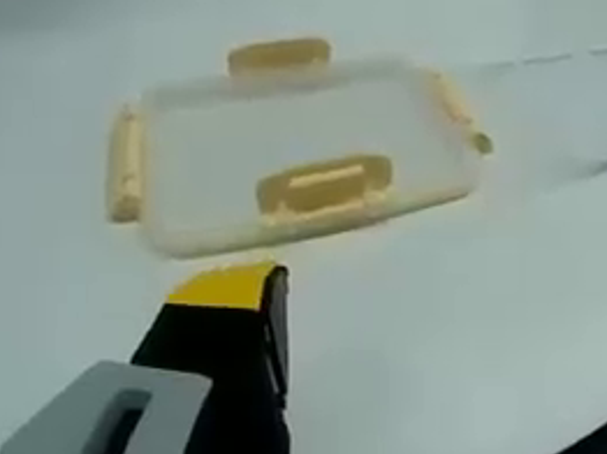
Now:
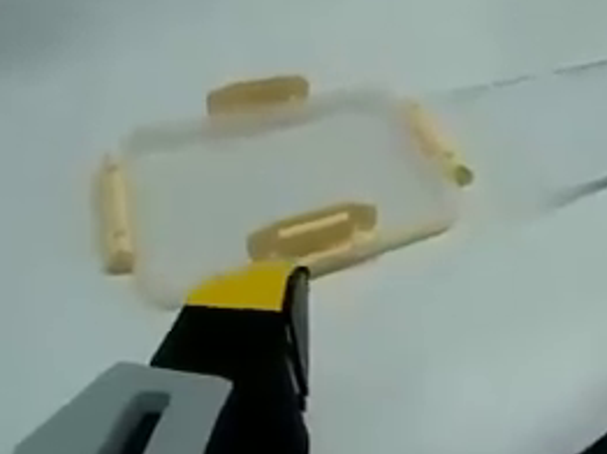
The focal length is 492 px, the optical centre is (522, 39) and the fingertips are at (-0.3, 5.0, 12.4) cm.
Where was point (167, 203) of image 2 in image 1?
[181, 154]
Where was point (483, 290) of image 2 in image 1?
[499, 257]
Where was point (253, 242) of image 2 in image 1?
[263, 188]
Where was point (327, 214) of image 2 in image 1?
[341, 165]
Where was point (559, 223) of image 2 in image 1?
[582, 197]
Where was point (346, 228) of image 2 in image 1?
[359, 183]
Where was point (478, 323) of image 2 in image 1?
[492, 289]
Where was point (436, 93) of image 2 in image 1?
[461, 67]
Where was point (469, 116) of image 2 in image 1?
[493, 92]
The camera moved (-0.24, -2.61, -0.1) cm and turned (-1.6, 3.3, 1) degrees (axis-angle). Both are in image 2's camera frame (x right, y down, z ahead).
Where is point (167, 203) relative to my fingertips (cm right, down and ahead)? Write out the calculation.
Same point in image 1: (181, 154)
Lens distortion: too large to triangulate
Estimated depth ≈ 18.8 cm
Right of the camera ≈ -17.7 cm
Down from the camera ≈ 8.2 cm
From the fingertips = (right, down, depth) − fingertips = (-17.7, 8.2, 18.8) − (-0.3, 5.0, 12.4) = (-17.4, 3.2, 6.4) cm
Between the fingers? no
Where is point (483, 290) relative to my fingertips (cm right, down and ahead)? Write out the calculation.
Same point in image 1: (499, 257)
Lens distortion: too large to triangulate
Estimated depth ≈ 21.3 cm
Right of the camera ≈ -1.9 cm
Down from the camera ≈ 12.0 cm
From the fingertips = (right, down, depth) − fingertips = (-1.9, 12.0, 21.3) − (-0.3, 5.0, 12.4) = (-1.6, 7.0, 8.9) cm
Between the fingers? no
